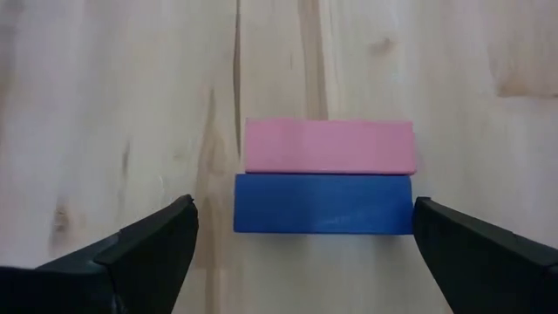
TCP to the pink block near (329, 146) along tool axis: 2.1 centimetres
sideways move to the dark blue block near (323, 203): right: 0.7 centimetres
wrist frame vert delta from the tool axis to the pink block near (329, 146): up: 1.9 centimetres
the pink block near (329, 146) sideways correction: right: 1.0 centimetres
